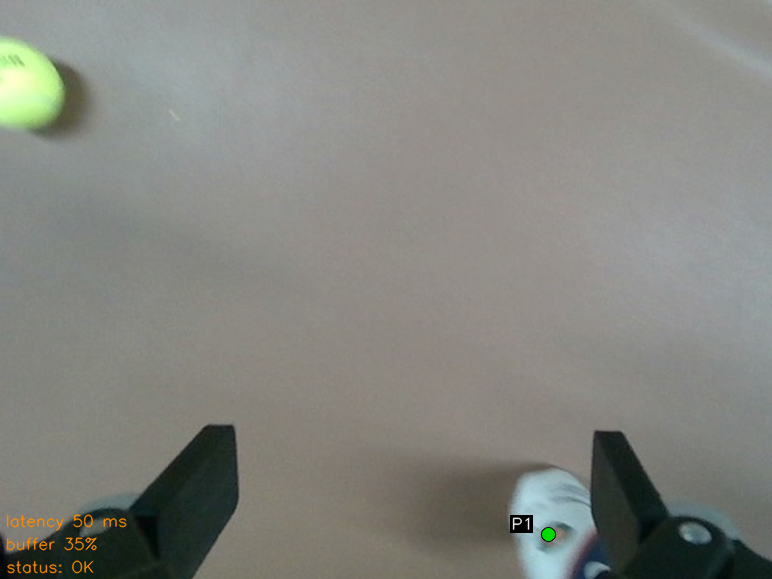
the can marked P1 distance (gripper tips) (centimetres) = 33
